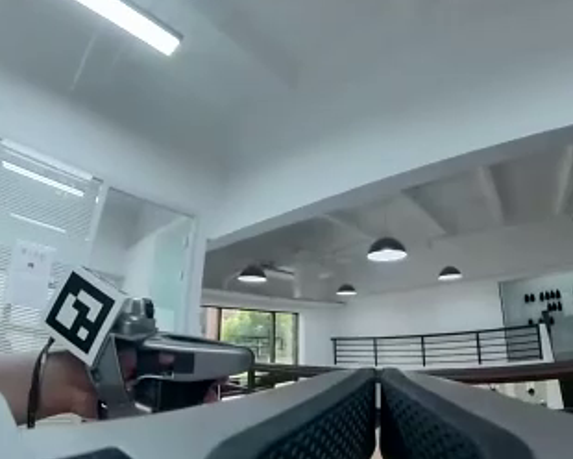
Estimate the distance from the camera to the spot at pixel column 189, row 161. 3.26 m
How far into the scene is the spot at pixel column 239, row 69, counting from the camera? 2.84 m
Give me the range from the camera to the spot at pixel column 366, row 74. 2.16 m
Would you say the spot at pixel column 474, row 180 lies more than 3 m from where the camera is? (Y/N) Y
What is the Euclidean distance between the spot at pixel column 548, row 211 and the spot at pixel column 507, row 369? 5.88 m
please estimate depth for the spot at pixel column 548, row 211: 4.36 m
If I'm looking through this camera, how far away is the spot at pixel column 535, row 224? 4.82 m
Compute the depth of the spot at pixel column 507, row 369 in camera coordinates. 0.94 m
